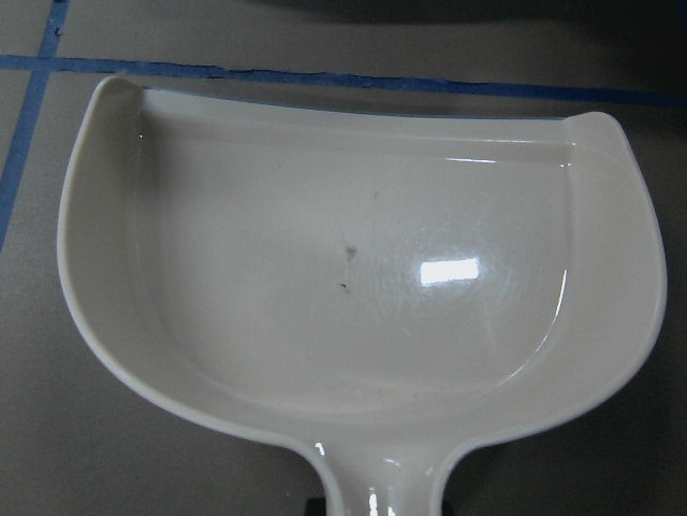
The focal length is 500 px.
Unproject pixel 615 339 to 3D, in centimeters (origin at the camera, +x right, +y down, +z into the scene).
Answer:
(10.9, 3.1, 20.0)

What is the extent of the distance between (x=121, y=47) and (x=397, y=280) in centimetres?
21.0

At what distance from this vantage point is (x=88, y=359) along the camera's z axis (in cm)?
22.7

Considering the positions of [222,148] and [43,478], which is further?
[222,148]

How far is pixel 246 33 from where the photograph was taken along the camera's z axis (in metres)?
0.30

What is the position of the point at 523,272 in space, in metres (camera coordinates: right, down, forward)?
(0.084, 0.005, 0.235)

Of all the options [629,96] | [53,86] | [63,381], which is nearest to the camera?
[63,381]

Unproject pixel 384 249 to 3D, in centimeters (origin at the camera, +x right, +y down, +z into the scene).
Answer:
(1.9, -0.5, 23.6)

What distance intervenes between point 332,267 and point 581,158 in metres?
0.14

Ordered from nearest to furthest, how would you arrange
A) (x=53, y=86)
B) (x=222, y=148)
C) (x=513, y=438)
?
1. (x=513, y=438)
2. (x=222, y=148)
3. (x=53, y=86)

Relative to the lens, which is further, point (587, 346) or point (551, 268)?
point (551, 268)

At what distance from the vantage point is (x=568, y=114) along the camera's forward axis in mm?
293

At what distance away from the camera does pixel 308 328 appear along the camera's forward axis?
0.729 ft

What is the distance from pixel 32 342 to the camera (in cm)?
22.8

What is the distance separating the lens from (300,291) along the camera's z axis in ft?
0.75

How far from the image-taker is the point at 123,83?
0.24m

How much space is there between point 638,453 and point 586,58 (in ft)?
0.75

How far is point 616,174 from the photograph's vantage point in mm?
237

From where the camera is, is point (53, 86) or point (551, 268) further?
point (53, 86)

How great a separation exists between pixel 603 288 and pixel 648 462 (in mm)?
85

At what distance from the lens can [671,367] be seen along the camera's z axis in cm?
24.5

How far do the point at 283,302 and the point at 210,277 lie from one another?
3.6cm

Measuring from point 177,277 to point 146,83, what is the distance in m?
0.12
